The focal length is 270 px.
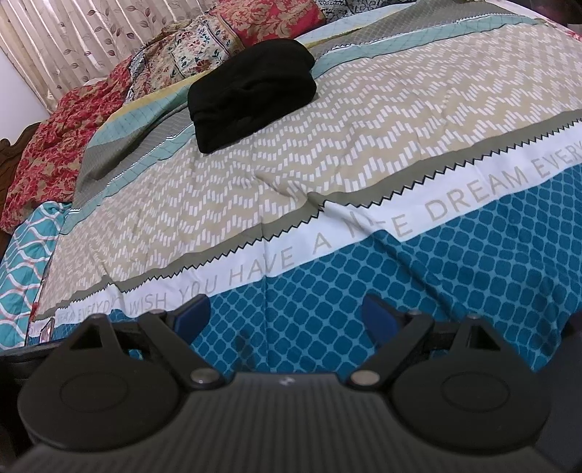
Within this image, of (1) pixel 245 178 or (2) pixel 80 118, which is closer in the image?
(1) pixel 245 178

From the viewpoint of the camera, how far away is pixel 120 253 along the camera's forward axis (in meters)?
0.348

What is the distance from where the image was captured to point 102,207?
49.7 cm

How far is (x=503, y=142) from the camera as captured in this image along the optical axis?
16.4 centimetres

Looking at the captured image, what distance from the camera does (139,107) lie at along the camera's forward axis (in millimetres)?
635

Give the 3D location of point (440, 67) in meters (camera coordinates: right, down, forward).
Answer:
(0.206, -0.220, 0.265)

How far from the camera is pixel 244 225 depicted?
26.4cm

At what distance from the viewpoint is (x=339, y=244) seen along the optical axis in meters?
0.194

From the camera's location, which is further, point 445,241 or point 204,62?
point 204,62

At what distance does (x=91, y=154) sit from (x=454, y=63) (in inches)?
38.26

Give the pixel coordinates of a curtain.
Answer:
(91,36)

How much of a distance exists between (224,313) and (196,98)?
344mm

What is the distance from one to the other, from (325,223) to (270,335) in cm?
9.5

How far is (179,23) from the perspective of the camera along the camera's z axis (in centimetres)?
74.1

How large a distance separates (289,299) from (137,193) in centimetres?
38.0

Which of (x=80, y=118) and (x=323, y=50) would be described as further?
(x=80, y=118)

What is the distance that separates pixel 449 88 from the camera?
234mm

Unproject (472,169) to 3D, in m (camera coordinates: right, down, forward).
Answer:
(0.146, -0.050, 0.169)
